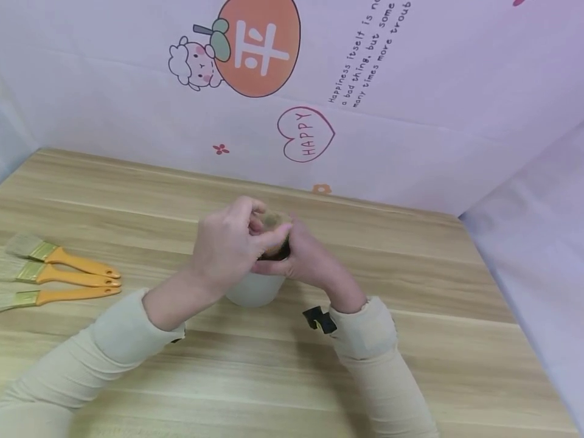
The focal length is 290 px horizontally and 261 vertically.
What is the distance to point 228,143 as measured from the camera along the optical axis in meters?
0.579

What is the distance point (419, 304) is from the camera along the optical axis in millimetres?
569

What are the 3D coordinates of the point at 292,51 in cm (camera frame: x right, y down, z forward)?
(0.0, -27.1, 42.2)

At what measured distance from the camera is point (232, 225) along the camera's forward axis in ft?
0.844

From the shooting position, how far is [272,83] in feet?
1.516

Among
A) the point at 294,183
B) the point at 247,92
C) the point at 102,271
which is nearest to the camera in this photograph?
the point at 102,271

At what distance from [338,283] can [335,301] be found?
0.025 m

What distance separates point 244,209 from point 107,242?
33.8 cm

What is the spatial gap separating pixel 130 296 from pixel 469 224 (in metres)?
0.794

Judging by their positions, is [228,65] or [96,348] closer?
[96,348]

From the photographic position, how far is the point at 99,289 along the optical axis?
40.8cm

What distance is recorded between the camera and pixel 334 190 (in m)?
0.698

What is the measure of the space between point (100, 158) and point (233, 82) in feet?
1.166

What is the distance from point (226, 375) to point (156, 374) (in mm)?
90

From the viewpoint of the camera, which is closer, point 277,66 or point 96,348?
point 96,348

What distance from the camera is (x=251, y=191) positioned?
2.146 ft

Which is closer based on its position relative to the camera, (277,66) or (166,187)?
(277,66)

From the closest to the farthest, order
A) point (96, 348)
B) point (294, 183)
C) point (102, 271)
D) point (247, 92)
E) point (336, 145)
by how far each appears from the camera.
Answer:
point (96, 348)
point (102, 271)
point (247, 92)
point (336, 145)
point (294, 183)

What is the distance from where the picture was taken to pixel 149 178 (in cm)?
58.5

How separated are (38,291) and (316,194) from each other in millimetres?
563

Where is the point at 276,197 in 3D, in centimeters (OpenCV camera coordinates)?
(-3.6, -5.6, 66.6)

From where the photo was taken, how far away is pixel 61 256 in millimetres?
423

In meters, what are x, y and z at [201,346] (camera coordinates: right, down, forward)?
(-0.129, 0.201, 0.400)
